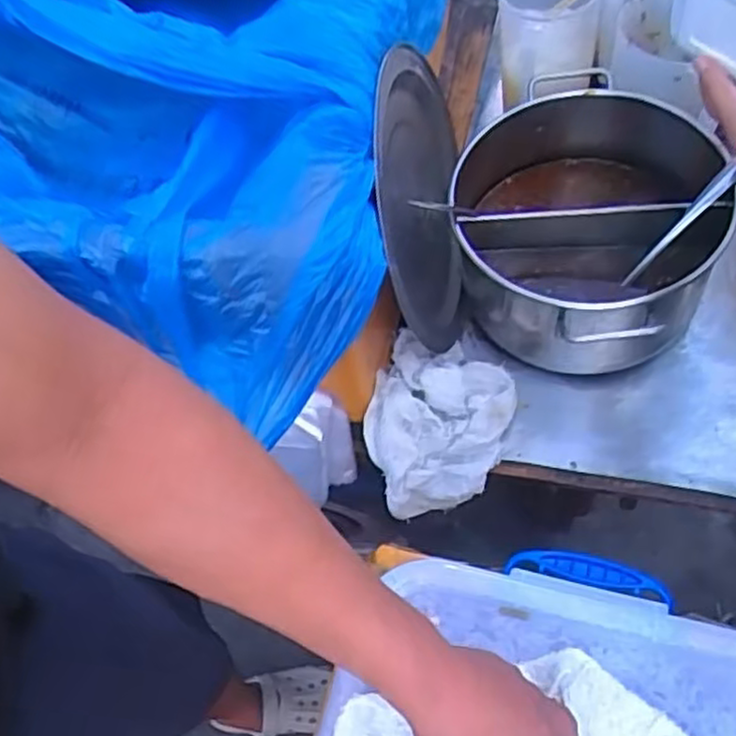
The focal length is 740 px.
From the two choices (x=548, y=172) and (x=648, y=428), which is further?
(x=548, y=172)

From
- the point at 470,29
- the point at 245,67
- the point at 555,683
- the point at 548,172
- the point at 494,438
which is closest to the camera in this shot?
the point at 555,683

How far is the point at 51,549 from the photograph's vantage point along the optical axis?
23.14 inches

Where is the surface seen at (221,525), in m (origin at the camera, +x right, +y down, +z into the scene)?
(-0.074, 0.081, 0.383)

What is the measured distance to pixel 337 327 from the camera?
62.8 cm

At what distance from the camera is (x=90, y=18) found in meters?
0.782

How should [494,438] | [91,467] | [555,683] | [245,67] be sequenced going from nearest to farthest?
1. [91,467]
2. [555,683]
3. [245,67]
4. [494,438]

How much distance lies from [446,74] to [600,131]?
1.284 ft

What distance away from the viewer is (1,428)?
12.99 inches

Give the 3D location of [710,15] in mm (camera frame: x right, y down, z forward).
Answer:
(276, -283, 594)

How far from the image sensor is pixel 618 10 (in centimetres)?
88.8

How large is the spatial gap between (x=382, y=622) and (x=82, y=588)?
1.034 feet

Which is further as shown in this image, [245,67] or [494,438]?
[494,438]

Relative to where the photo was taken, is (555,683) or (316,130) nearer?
(555,683)

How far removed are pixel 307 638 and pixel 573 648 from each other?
0.251 m

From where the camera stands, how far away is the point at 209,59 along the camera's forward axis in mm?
715

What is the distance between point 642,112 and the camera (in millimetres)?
862

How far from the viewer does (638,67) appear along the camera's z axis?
83.4 cm

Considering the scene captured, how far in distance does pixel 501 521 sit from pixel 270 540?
0.689 meters

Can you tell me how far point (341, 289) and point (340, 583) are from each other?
28.1 cm

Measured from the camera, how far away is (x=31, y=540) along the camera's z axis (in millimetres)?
571

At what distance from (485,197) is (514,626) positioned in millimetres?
555

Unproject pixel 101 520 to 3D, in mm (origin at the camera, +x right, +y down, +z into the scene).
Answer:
(-132, 77, 379)
